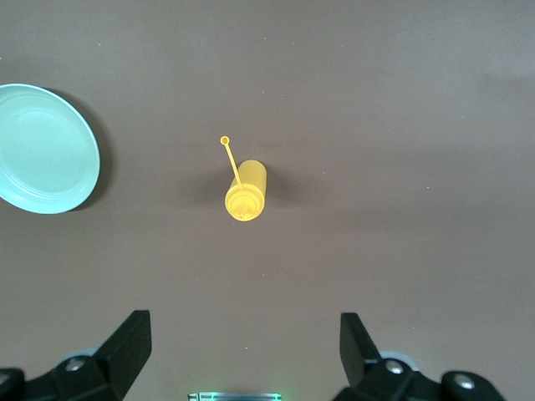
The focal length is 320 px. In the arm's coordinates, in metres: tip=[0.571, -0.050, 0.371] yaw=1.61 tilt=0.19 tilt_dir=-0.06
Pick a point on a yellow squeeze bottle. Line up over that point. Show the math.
Yellow squeeze bottle: pixel (246, 194)
Where the gripper would land: (261, 193)
Gap right in the image ≈ -0.017 m
Gap up in the image ≈ 0.003 m
Image right, in the arm's axes = (cos(yaw), sin(yaw)) = (cos(1.61), sin(1.61)) = (-0.039, 0.999)
Image up, in the arm's axes = (-sin(yaw), cos(yaw)) = (-0.999, -0.039)
Move = gap right · image right + gap up · image up = -0.017 · (-0.039, 0.999) + 0.003 · (-0.999, -0.039) = (-0.002, -0.017) m
Target = tip + move = (0.571, -0.050) + (-0.002, -0.017) = (0.569, -0.067) m
Distance to move = √((-0.002)² + (-0.017)²) = 0.017 m
Lined up before the move (within 0.02 m)? 0.017 < 0.02, so yes
